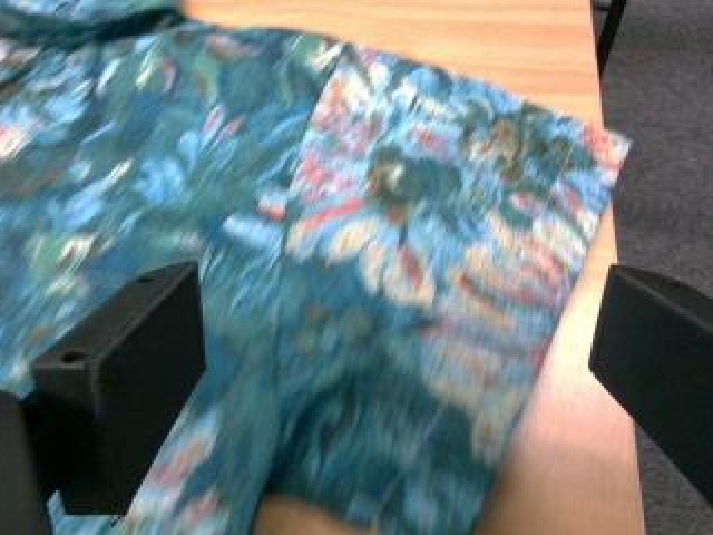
Q1. The point at (186,32) vs the point at (41,197): how much deeper into the scene is the first?
A1. About 1.9 in.

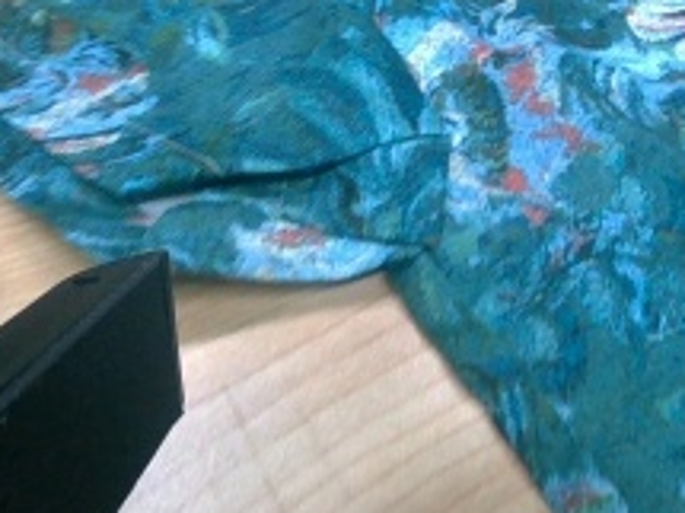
Q2. The point at (68,55) vs the point at (33,250): how much deeper into the scene is the first?
A2. About 1.5 in.

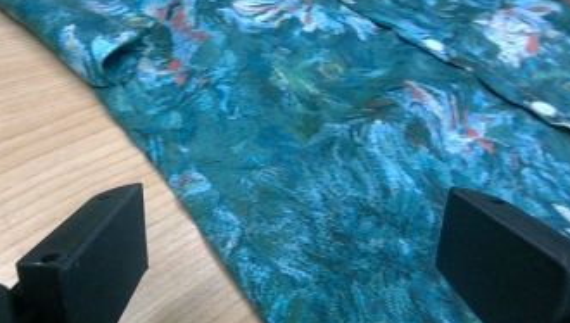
Q3. The point at (455,78) vs the point at (4,220): how much deeper into the scene is the first?
A3. About 4.7 in.

